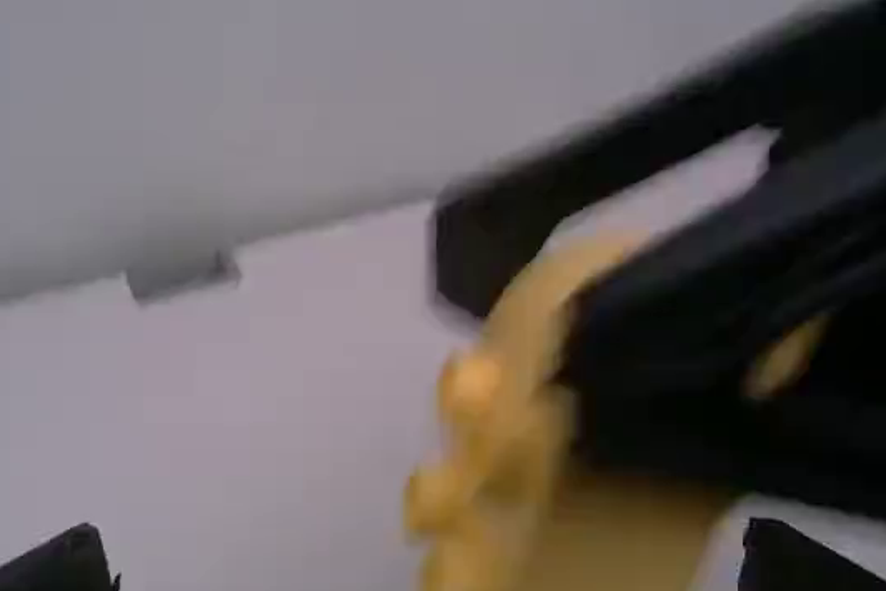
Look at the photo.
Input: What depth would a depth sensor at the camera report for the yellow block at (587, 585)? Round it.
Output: The camera is 6 centimeters from the yellow block at (587, 585).
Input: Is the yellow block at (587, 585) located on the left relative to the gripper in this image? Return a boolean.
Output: False
